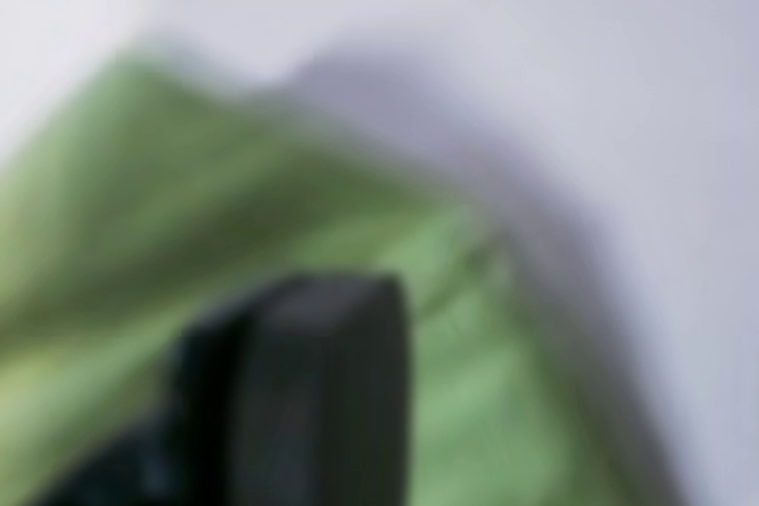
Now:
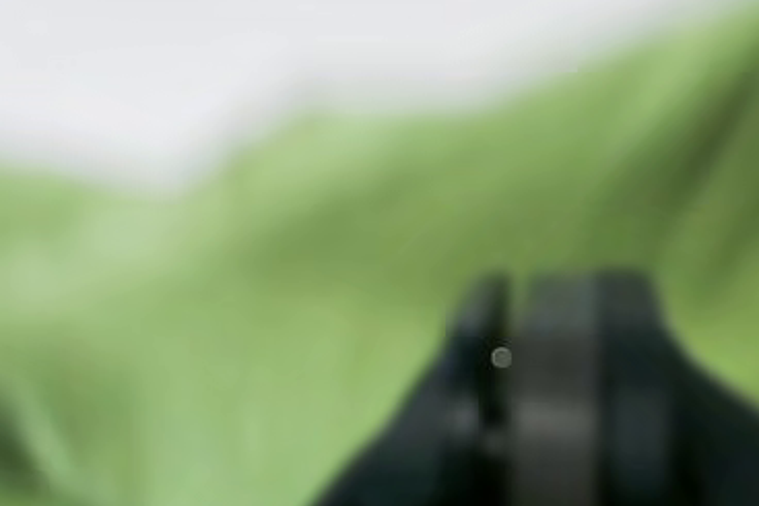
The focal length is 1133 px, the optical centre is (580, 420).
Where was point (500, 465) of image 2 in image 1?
on the gripper
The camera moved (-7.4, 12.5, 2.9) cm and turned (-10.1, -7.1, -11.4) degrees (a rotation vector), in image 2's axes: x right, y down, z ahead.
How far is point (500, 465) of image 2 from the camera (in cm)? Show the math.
Same point in image 1: it moves with the camera, so can't triangulate
Depth by eye ≈ 9.4 cm
